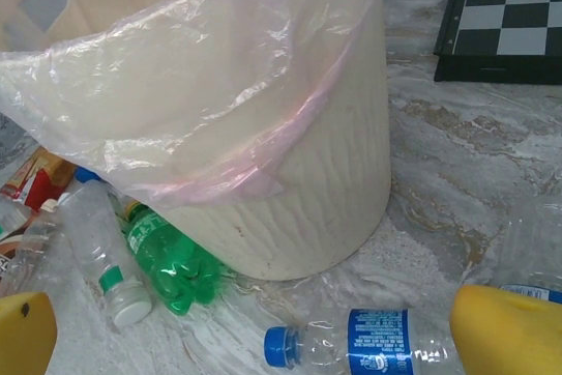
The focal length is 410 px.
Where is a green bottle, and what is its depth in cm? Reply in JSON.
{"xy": [183, 273], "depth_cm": 36.0}
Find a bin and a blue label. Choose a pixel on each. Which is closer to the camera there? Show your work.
Bin: at (190, 52), depth ~ 15.3 cm
Blue label: at (379, 346), depth ~ 27.1 cm
Depths: 15.3 < 27.1
Closer to the camera: bin
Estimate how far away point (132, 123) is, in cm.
17.3
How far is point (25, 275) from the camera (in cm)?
48.6
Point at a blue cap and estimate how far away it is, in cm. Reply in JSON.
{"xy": [275, 336], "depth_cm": 31.9}
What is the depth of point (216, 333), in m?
0.377
